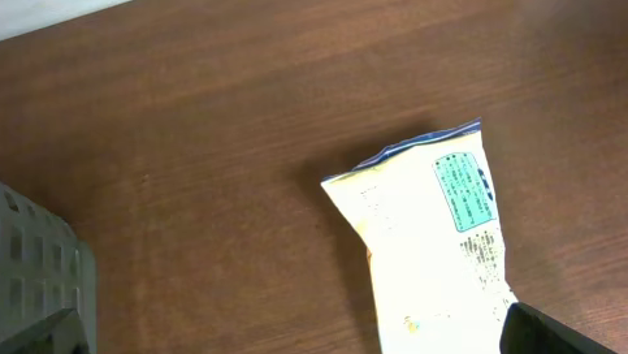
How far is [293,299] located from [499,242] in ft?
0.546

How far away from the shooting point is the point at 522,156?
1.219 ft

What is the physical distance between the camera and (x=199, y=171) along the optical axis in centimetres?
40.0

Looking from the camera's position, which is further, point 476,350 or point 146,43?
point 146,43

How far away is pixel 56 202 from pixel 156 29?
0.701 feet

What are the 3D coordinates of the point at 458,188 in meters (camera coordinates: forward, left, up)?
(0.325, -0.109, -0.008)

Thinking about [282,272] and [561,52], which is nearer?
[282,272]

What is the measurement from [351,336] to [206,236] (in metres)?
0.152

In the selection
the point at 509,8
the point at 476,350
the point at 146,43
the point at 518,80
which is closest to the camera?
the point at 476,350

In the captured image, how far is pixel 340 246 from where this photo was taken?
1.186 feet

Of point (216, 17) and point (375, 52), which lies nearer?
point (375, 52)

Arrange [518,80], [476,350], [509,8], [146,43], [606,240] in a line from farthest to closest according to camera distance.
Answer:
[146,43] > [509,8] > [518,80] > [606,240] > [476,350]

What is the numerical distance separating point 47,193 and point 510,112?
45.0cm

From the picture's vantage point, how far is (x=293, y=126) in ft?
1.328

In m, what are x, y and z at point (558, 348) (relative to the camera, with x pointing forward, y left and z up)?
(0.077, -0.044, -0.031)

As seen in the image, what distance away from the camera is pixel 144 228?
38.5 centimetres

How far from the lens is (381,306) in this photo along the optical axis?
0.319 meters

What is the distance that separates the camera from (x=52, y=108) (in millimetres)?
443

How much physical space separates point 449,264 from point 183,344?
0.734 feet

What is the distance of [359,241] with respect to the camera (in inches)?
14.22

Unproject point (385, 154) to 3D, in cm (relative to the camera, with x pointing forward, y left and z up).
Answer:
(34.2, -5.7, 1.8)

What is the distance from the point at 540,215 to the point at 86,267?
38.7cm

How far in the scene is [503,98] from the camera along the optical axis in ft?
1.285
